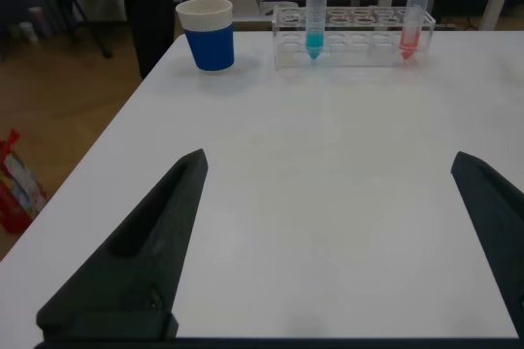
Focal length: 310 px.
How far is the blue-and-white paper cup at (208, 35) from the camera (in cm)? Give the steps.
Real size: about 6.3 cm
Opposite edges: (186, 36), (232, 35)
Size in the image = sqrt((232 - 186)^2 + (36 - 35)^2) = 46 px
Depth = focal length * real size / size in the image = 310 * 6.3 / 46 = 42.5 cm
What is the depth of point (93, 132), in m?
1.582
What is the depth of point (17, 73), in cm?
206.5
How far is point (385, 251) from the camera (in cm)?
25.7
